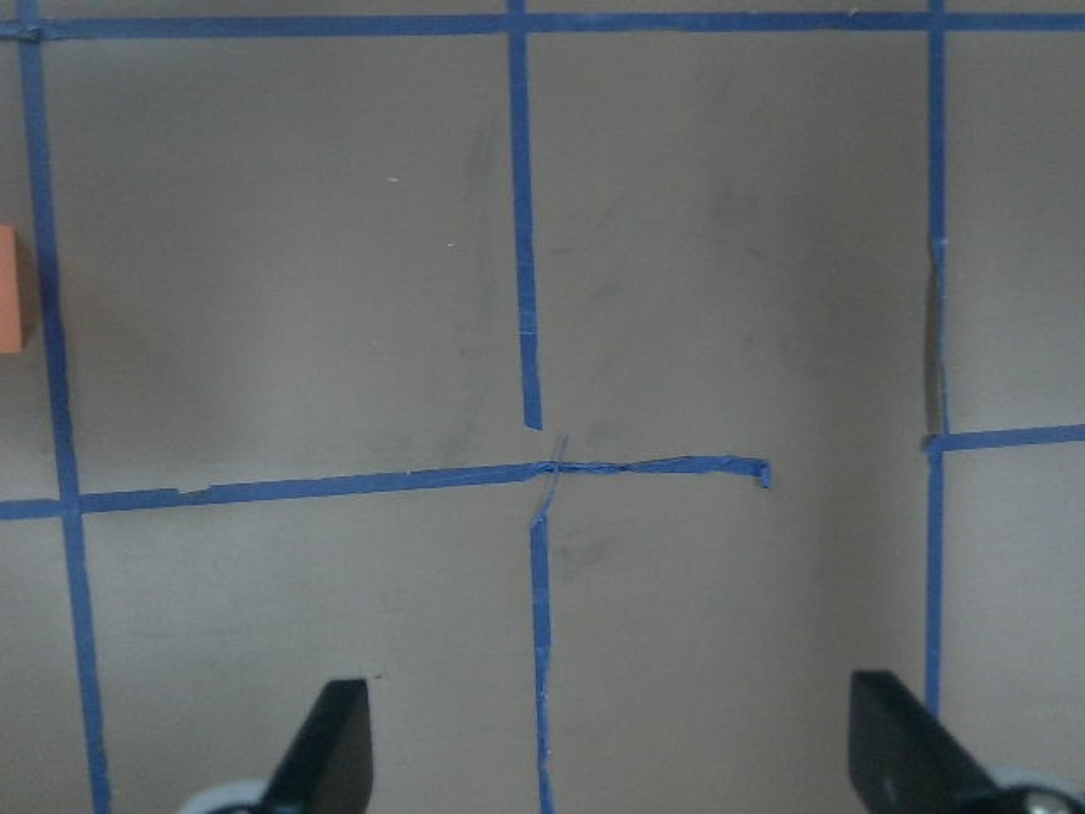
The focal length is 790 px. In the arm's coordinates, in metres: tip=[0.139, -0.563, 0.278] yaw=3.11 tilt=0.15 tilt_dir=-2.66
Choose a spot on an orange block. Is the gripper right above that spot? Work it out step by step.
Orange block: at (9, 272)
Where the gripper would land: (507, 500)
Gap right in the picture ≈ -0.247 m
Gap up in the picture ≈ 0.125 m
Picture right, in the arm's axes = (cos(yaw), sin(yaw)) = (cos(3.11), sin(3.11)) = (-1.000, 0.032)
Picture up, in the arm's axes = (-sin(yaw), cos(yaw)) = (-0.032, -1.000)
Move = gap right × picture right + gap up × picture up = -0.247 × (-1.000, 0.032) + 0.125 × (-0.032, -1.000) = (0.243, -0.133) m
Goal = tip + move = (0.139, -0.563) + (0.243, -0.133) = (0.382, -0.696) m
Distance to move = √(0.243² + (-0.133)²) = 0.277 m
Lined up (within 0.02 m)? 0.277 ≥ 0.02, so no
